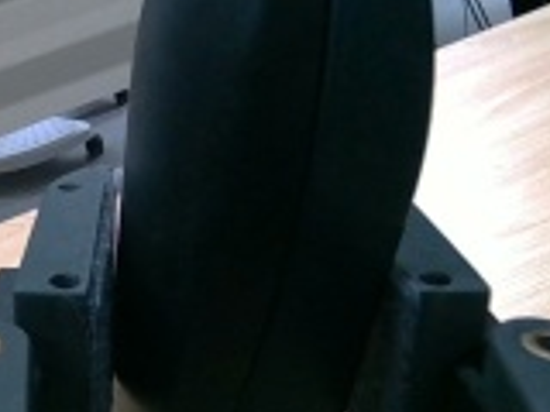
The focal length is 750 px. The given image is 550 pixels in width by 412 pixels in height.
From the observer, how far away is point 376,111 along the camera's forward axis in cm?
7.3

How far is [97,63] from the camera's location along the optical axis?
5.110 feet

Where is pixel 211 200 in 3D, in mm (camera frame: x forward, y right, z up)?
(74, -6, 1)

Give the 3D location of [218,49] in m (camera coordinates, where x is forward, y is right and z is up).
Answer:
(0.071, -0.006, 0.015)

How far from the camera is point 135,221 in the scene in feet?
0.280

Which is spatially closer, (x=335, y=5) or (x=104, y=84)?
(x=335, y=5)

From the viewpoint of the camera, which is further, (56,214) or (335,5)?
(56,214)

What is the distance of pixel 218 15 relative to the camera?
7.2 centimetres

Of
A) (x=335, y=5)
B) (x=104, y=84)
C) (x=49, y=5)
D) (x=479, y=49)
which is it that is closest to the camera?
(x=335, y=5)

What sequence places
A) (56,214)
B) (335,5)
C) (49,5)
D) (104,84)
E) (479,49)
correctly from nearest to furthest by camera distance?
(335,5)
(56,214)
(479,49)
(49,5)
(104,84)

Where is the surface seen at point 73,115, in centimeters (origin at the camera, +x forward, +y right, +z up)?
(217.1, -60.3, 27.4)

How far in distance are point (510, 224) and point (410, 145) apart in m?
0.373

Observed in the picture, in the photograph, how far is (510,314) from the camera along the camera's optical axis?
374 millimetres

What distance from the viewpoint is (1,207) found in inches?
73.06

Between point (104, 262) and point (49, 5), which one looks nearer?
point (104, 262)

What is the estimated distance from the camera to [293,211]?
2.90 inches

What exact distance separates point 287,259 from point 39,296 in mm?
25

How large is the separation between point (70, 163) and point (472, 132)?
5.344ft

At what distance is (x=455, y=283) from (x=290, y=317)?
0.060 ft

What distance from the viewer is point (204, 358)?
0.079 m

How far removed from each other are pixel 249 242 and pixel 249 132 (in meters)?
0.011

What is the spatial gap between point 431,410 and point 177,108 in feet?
0.139

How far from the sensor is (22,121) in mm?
1532
